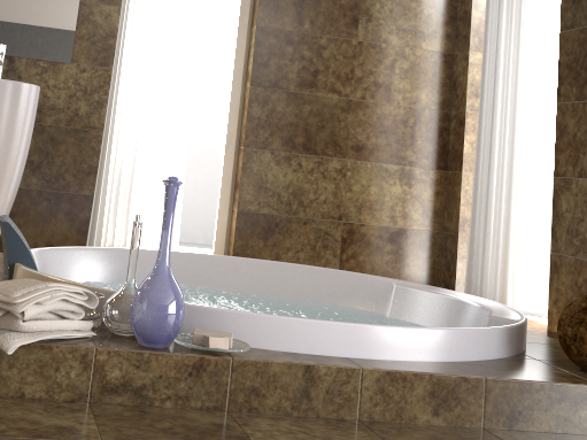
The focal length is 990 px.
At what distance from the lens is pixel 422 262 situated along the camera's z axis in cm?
617

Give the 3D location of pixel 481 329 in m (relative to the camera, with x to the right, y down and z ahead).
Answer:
(0.53, 0.29, 3.02)

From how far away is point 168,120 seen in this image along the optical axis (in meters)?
5.66

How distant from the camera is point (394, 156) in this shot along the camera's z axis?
6.08m

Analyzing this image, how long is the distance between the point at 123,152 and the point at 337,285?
1757 mm

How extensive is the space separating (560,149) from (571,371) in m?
2.15

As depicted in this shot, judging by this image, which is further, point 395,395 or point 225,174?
point 225,174

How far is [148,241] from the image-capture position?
5.66m

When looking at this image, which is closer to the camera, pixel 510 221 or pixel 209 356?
pixel 209 356

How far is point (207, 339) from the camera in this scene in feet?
8.38

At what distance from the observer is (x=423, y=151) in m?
6.13

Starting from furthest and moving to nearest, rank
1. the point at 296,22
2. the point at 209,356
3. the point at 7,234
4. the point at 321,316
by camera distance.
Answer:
the point at 296,22
the point at 321,316
the point at 7,234
the point at 209,356

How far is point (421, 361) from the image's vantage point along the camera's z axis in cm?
287

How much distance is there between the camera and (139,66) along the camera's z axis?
5.57 metres

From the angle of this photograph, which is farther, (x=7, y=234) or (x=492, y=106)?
(x=492, y=106)

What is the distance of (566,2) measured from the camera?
494cm

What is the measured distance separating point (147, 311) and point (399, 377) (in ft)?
2.16

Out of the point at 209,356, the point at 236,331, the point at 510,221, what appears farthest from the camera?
the point at 510,221

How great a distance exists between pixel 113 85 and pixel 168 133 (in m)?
0.42

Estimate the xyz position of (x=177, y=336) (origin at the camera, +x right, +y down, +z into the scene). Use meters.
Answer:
(-0.30, 0.28, 2.65)

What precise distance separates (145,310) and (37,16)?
337 cm

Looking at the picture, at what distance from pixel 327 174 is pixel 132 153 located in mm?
1160

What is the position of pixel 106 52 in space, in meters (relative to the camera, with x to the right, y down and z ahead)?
(-1.06, -0.93, 5.56)
